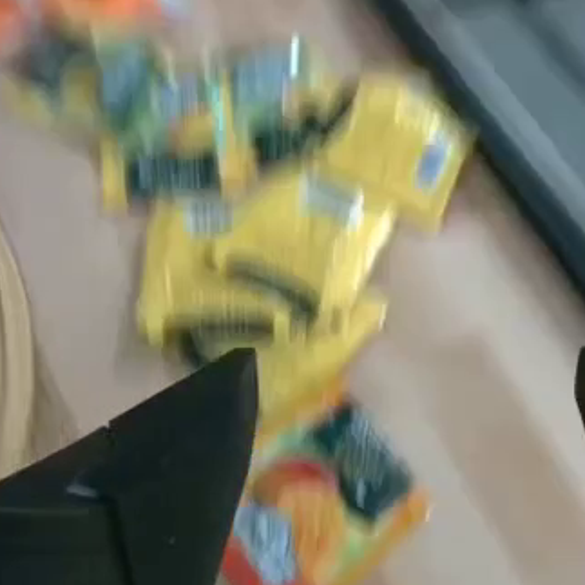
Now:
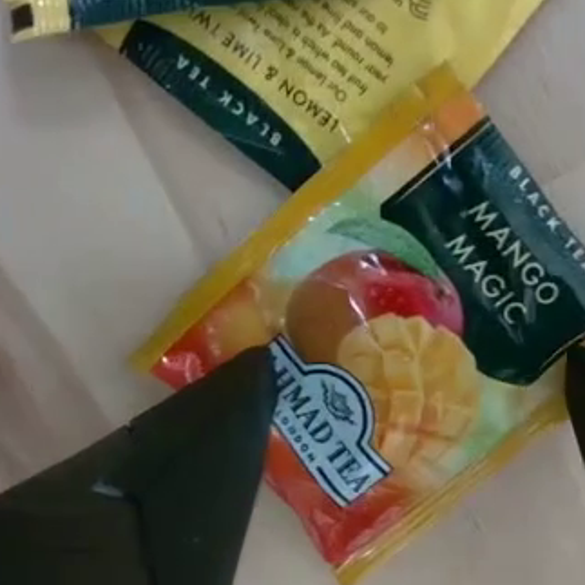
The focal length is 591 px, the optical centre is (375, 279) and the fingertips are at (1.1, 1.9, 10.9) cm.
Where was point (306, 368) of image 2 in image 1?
[259, 510]
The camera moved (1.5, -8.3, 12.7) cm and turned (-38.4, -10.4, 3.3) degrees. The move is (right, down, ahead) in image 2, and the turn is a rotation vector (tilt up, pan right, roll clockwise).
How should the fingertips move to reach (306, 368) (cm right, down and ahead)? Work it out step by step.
Match in image 1: (259, 510)
Lens distortion: small
With the camera's turn undone = (259, 510) rotated by (38.4, 10.4, -3.3) degrees = (375, 99)
Disparity in y = 99 − 368 = -269 px
Pixels from centre = 99 − 279 = -180 px
Depth = (focal length × move down − pixels from centre × move ahead) ÷ disparity = (591 × (-8.3) − (-180) × 12.7) ÷ (-269) = (-4905.3 − (-2286)) ÷ (-269) = -2619.3 ÷ (-269) = 9.7 cm
Right of the camera = (x − centre x) × depth ÷ focal length = (306 − 375) × 9.7 ÷ 591 = -1.1 cm
Down from the camera = (y − centre y) × depth ÷ focal length = (368 − 279) × 9.7 ÷ 591 = 1.5 cm
Offset = (right, down, depth) − fingertips = (-1.1, 1.5, 9.7) − (1.1, 1.9, 10.9) = (-2.2, -0.4, -1.2) cm
Would closing now pinch that exact spot? maybe
